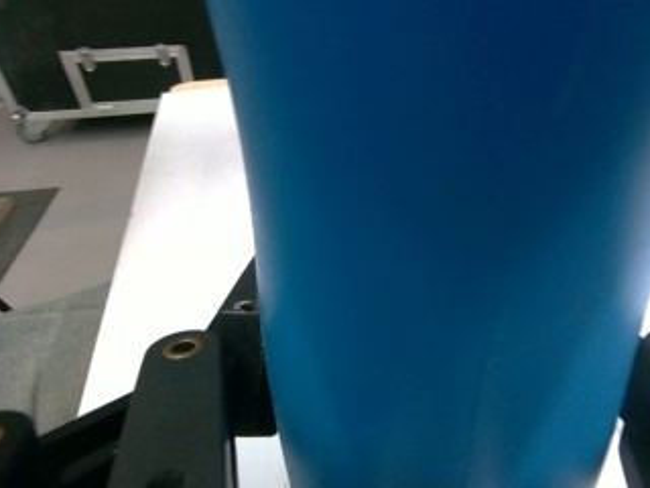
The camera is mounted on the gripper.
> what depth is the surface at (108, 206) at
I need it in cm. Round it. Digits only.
157
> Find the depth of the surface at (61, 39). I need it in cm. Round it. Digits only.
170
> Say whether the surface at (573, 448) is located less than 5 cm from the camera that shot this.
no
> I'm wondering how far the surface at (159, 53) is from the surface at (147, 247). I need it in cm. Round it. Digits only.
171
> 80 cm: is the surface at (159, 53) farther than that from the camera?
yes
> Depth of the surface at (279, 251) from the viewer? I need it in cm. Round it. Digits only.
6
